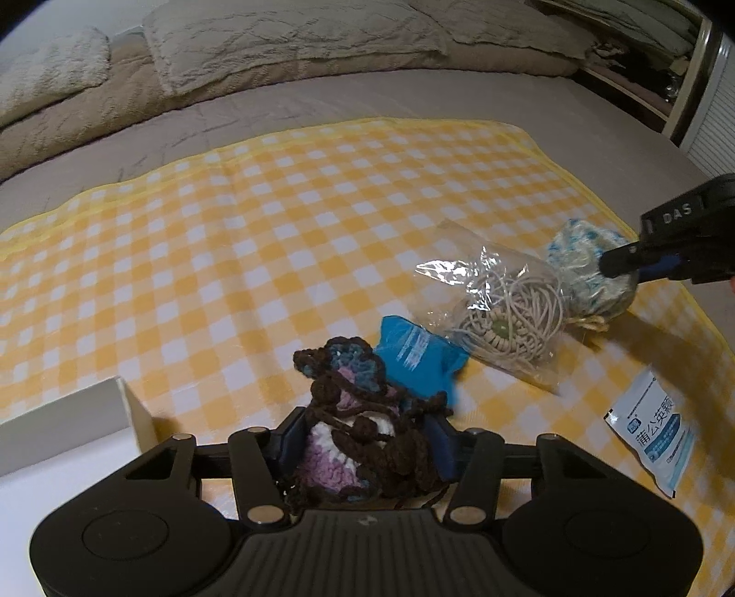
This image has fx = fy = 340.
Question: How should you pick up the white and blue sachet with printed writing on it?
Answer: Grip it gently by an edge so that it doesn't burst or tear.

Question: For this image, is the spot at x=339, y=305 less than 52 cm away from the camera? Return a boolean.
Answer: True

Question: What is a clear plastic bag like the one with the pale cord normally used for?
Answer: It is used to hold and protect items while keeping them visible.

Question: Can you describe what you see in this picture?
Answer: A black gripper is over a yellow and white checked cloth holding a brown, pink and blue yarn-like item, a blue packet, a clear bag of pale cord, a crinkly bundle, a white and blue sachet and part of a white box, while another black gripper reaches in from the right.

